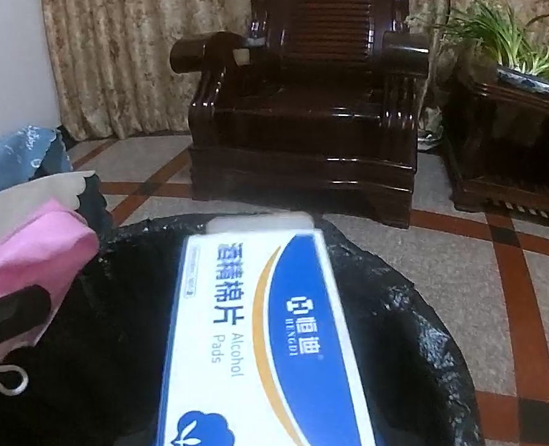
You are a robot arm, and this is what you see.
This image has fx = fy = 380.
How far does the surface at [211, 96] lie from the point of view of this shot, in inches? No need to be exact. 50 in
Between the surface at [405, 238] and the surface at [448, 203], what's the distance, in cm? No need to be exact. 34 cm
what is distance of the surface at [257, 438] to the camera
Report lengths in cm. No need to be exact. 8 cm
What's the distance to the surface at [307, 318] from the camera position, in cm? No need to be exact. 11 cm
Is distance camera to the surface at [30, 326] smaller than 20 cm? yes
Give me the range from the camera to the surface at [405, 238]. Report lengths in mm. 1155 mm
